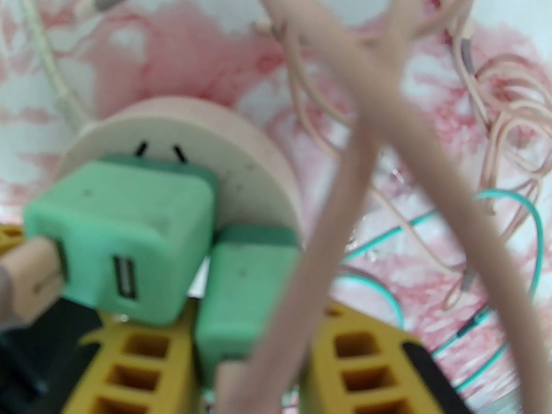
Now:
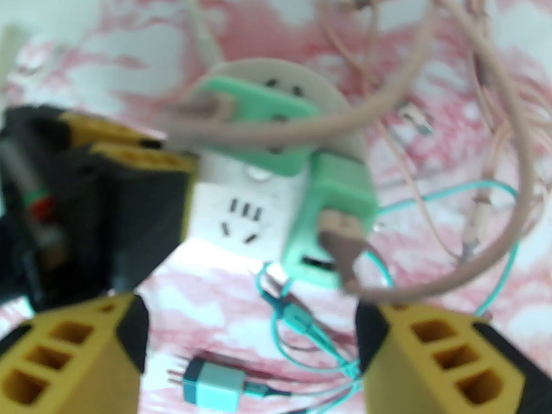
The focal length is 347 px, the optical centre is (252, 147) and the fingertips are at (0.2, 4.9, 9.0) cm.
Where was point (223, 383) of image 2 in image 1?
out of view
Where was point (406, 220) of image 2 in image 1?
[402, 241]
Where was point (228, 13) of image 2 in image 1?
[146, 31]
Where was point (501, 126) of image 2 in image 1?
[497, 120]
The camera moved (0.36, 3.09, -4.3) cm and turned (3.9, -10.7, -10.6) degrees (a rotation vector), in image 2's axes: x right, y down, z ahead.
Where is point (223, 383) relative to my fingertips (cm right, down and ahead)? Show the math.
In image 1: out of view, so can't triangulate
Depth by eye: about 20.8 cm
Right of the camera: about -2.1 cm
Down from the camera: about 17.5 cm
From the fingertips = (right, down, depth) - fingertips = (-2.1, 17.5, 20.8) - (0.2, 4.9, 9.0) = (-2.3, 12.6, 11.8) cm
If I closed now, would that point be between the fingertips? no
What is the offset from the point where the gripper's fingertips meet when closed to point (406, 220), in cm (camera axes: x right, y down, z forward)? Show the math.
In image 1: (402, 241)
Lens distortion: small
With the camera's turn undone = (402, 241) rotated by (-3.9, 10.7, 10.6) degrees = (466, 314)
Disparity in y = 314 - 220 = 94 px
Pixels from centre = 314 - 147 = 167 px
Depth = (focal length * move down - pixels from centre * move ahead) / disparity = (347 * 3.09 - 167 * (-4.3)) / 94 = (1072.23 - (-718.1)) / 94 = 1790.33 / 94 = 19.0 cm
Right of the camera: about 9.3 cm
Down from the camera: about 4.4 cm
From the fingertips = (right, down, depth) - fingertips = (9.3, 4.4, 19.0) - (0.2, 4.9, 9.0) = (9.1, -0.5, 10.0) cm
If I closed now, would that point be between the fingertips? no
